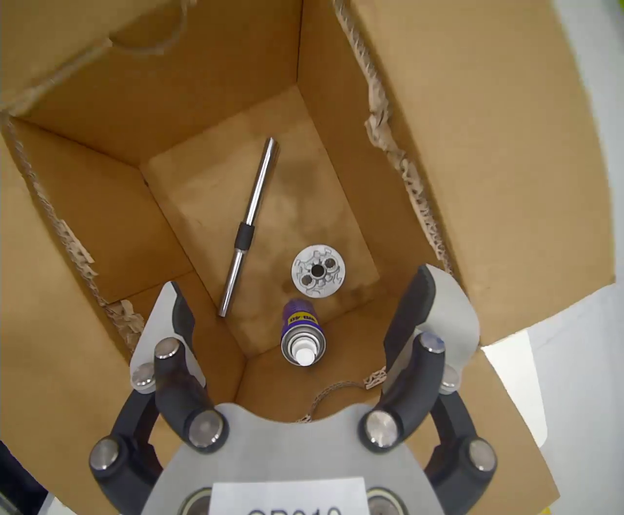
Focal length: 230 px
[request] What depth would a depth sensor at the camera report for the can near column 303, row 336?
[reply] around 8.8in
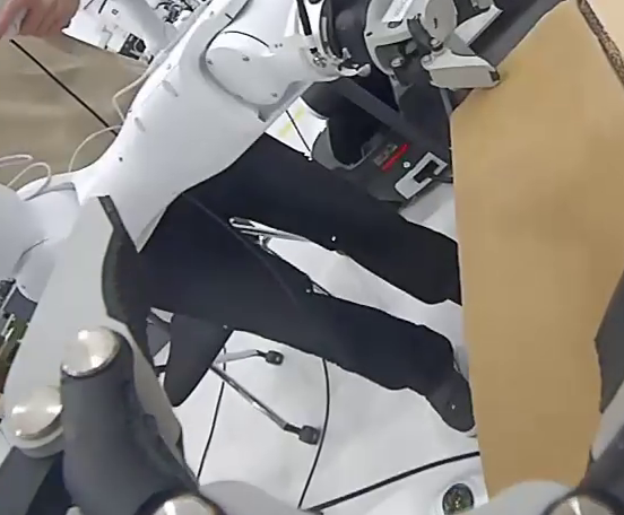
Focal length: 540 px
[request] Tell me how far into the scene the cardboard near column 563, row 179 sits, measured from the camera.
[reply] around 10.0in
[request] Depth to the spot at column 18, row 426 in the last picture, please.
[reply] around 3.4in
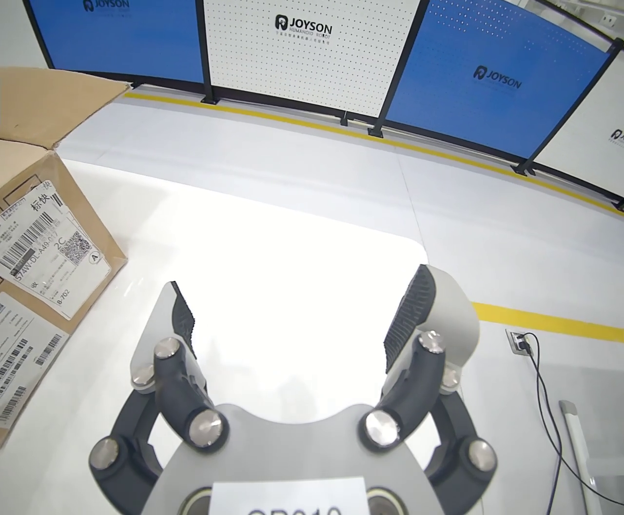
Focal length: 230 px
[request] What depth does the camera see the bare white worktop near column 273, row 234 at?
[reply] around 14.4in
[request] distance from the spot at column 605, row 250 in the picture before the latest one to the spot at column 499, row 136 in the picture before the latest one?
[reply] around 4.6in
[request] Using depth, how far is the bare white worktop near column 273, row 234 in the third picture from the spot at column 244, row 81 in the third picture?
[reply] around 84.2in
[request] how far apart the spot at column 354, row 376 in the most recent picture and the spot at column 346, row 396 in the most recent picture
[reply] around 0.9in
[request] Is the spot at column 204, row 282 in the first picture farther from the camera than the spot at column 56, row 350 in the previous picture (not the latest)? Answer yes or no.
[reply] yes
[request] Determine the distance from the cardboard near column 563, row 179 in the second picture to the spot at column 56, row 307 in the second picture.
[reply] around 8.9in
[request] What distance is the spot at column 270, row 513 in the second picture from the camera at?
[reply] around 2.7in
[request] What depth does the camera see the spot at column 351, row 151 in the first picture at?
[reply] around 8.8in
